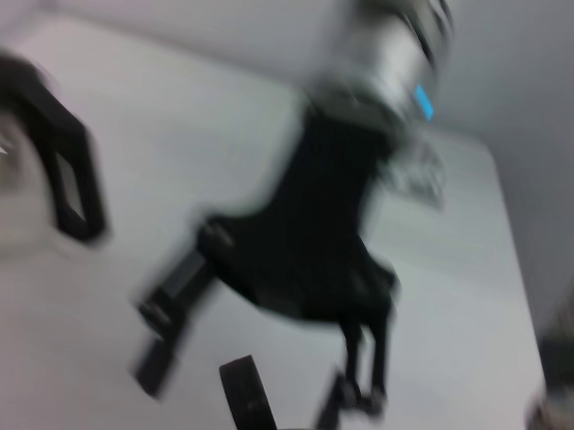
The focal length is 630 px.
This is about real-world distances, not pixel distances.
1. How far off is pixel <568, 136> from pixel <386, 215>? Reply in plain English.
~0.340 m
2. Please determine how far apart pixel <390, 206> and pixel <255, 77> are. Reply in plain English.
About 0.274 m apart.
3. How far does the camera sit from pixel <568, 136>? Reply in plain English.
Looks like 0.851 m.
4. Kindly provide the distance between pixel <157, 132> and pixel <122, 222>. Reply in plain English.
0.164 m
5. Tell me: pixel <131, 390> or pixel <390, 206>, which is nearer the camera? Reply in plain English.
Pixel <131, 390>, it seems.
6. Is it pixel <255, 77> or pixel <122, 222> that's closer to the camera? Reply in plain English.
Pixel <122, 222> is closest.
